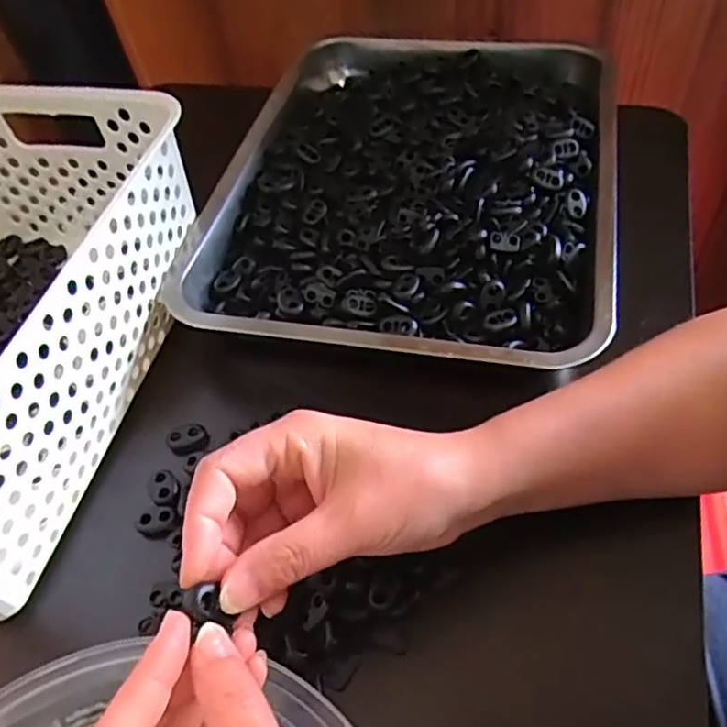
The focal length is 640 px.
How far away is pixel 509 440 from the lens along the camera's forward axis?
27.4 centimetres

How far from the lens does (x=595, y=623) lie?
55.6 cm

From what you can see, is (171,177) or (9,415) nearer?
(9,415)

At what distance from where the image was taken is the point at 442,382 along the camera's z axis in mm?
403

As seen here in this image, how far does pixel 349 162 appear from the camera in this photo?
1.652ft

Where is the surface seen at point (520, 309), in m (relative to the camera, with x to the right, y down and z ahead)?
(0.095, -0.033, 0.388)

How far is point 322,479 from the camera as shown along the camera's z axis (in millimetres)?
250

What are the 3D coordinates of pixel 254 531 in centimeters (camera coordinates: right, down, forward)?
(-4.5, 7.0, 26.6)

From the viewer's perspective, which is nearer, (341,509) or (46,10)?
(341,509)

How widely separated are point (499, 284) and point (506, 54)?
0.35 m

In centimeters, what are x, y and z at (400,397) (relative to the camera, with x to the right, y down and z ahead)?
(2.4, 2.2, 41.8)

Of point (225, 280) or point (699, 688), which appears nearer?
point (225, 280)

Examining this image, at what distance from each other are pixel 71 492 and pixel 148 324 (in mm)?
112

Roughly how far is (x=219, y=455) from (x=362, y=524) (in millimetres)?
60

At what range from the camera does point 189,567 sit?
22.6cm

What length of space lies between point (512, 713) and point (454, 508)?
403 mm

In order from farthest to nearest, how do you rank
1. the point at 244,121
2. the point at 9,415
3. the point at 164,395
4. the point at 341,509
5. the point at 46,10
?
the point at 244,121 > the point at 46,10 > the point at 164,395 > the point at 9,415 > the point at 341,509

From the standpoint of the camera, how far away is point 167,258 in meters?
0.42

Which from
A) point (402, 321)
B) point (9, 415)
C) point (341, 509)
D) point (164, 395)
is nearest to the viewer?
point (341, 509)

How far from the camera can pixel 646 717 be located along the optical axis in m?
0.53

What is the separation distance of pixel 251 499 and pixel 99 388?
0.14 metres

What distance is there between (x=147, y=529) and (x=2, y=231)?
331mm

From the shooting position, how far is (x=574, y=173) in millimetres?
456
